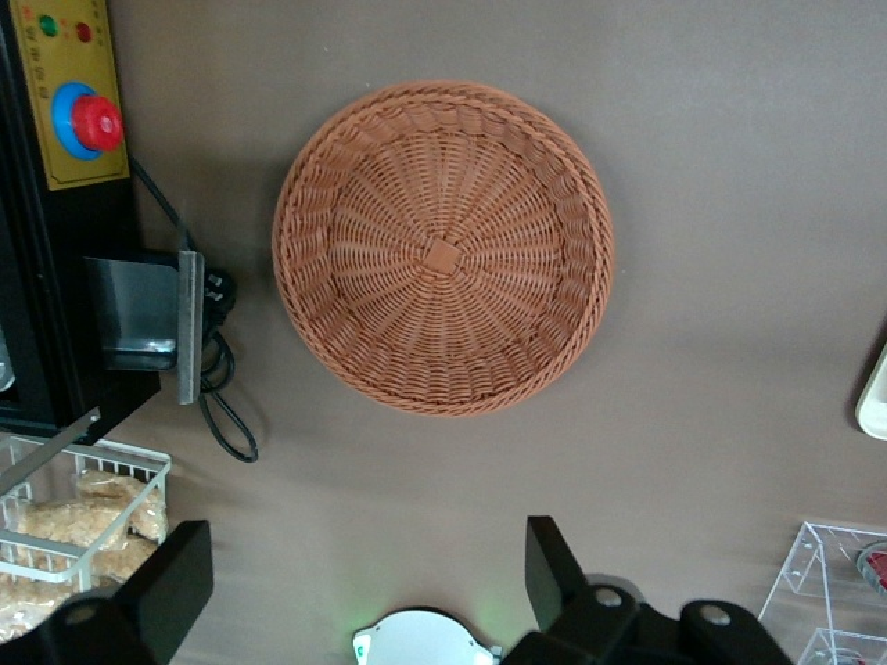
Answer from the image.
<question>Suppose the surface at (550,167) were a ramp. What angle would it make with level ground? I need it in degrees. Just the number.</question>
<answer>64</answer>
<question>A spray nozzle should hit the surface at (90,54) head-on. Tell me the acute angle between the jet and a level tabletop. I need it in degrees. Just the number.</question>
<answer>1</answer>
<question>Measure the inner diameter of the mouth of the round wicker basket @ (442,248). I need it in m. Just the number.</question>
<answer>0.272</answer>
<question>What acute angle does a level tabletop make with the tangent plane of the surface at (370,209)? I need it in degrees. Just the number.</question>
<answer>8</answer>
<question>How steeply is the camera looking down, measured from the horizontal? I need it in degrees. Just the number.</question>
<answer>67</answer>
